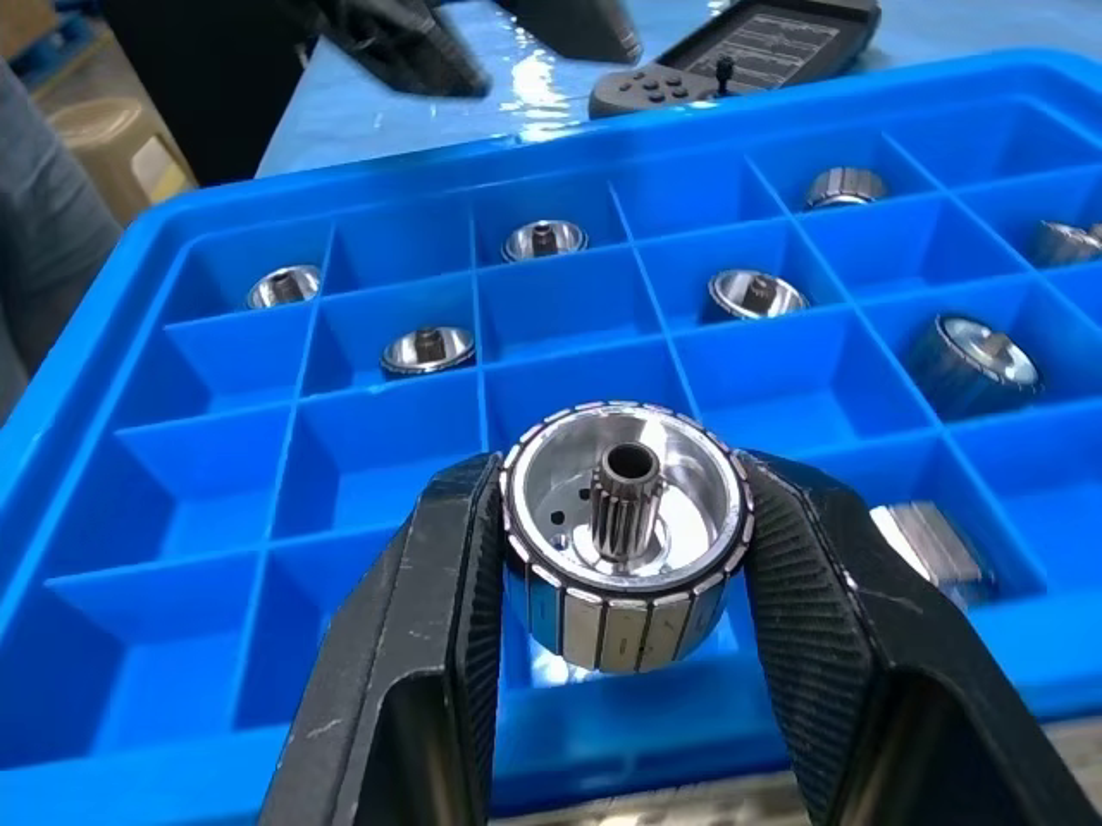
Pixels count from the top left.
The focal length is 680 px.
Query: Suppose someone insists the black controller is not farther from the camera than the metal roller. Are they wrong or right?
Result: Wrong
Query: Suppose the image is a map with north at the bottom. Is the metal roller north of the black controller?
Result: Yes
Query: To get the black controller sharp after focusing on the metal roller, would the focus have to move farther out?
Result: Yes
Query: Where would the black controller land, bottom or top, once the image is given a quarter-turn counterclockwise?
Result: Top
